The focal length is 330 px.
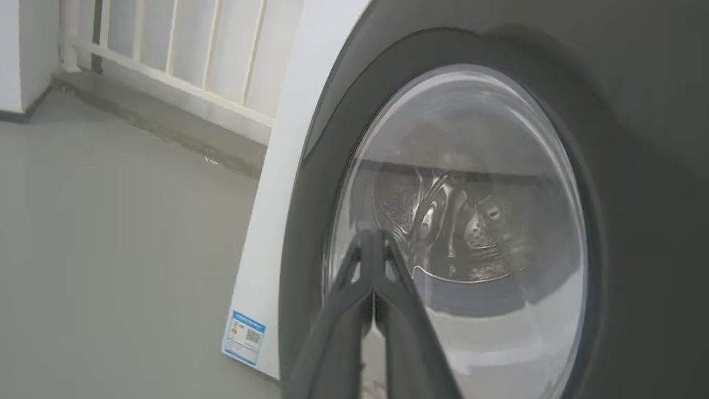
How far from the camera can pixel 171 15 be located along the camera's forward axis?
1.190 metres

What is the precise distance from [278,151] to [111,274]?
556 mm

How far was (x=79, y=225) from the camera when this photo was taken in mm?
824

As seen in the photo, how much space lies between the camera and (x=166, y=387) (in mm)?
570

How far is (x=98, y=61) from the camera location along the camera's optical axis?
132.8cm

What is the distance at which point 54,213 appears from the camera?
83.0 cm

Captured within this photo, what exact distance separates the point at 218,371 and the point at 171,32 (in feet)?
3.941

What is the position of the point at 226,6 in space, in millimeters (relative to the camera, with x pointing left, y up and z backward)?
(449, 681, -1124)

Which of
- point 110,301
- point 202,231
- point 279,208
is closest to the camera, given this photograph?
point 279,208

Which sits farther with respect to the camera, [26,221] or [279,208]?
[26,221]

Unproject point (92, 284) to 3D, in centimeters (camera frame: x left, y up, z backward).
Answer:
(55.0, -17.8, -69.9)

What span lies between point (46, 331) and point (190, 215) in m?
0.464

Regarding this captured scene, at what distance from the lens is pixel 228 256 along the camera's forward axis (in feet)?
2.969

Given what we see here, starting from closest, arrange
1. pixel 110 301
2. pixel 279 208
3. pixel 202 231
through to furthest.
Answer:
pixel 279 208 < pixel 110 301 < pixel 202 231

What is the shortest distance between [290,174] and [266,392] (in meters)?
0.425

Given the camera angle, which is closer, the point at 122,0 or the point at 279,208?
the point at 279,208

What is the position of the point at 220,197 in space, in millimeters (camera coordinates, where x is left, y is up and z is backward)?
(452, 6, -1123)

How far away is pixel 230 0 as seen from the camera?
111.4 cm

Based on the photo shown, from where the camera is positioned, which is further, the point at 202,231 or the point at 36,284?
the point at 202,231

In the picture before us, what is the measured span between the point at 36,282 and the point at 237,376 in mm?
448

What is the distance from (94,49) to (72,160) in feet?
1.798

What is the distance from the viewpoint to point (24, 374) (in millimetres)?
510

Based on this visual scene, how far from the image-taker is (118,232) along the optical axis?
85.4 centimetres
